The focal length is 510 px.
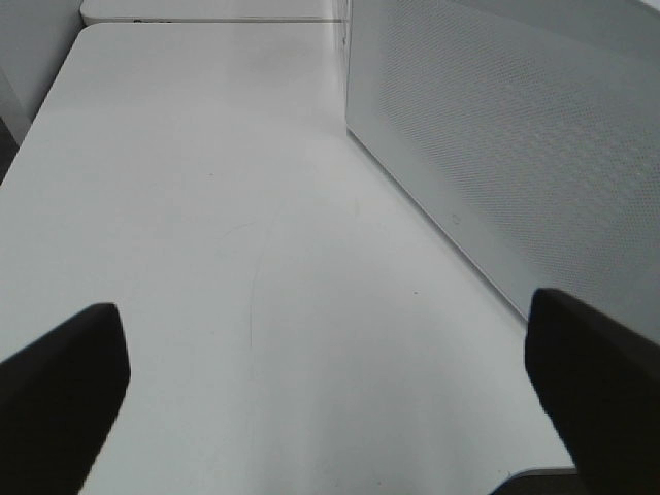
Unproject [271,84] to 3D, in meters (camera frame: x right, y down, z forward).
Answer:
(-0.068, -0.170, 0.614)

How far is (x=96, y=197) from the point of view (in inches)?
19.32

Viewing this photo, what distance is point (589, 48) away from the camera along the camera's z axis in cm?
27.1

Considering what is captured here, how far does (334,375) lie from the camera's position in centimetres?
37.5

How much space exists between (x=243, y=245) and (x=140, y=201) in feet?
0.381

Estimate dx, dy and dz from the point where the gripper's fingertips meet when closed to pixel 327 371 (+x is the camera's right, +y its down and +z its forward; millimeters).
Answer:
(0, 77, 256)

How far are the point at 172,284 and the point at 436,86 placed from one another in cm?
26.6

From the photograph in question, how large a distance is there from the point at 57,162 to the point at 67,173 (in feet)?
0.073

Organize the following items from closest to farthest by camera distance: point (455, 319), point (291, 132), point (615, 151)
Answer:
point (615, 151), point (455, 319), point (291, 132)

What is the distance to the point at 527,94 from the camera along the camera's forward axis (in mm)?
319

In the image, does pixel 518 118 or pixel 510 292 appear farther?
pixel 510 292

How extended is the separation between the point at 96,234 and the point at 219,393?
0.643 ft

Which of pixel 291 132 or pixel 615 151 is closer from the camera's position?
pixel 615 151

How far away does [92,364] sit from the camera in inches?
4.14

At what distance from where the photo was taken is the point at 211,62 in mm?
643

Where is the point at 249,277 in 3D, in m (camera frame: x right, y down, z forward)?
(-0.067, 0.045, 0.430)

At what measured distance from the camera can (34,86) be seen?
59.5 cm

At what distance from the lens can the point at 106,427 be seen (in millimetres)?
112

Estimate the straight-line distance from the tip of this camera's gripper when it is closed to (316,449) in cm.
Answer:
25.0

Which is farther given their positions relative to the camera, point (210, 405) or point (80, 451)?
point (210, 405)

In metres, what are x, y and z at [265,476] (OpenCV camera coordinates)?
(-0.040, 0.162, 0.330)

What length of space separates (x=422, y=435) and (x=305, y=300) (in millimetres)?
134

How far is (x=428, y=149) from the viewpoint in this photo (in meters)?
0.432

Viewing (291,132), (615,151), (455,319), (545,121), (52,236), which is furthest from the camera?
(291,132)

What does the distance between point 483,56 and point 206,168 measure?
29.3 cm

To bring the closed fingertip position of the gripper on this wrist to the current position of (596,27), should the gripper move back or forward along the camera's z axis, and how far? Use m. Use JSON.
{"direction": "forward", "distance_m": 0.142}

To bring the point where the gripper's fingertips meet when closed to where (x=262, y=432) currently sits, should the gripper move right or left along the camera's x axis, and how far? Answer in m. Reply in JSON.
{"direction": "left", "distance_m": 0.045}
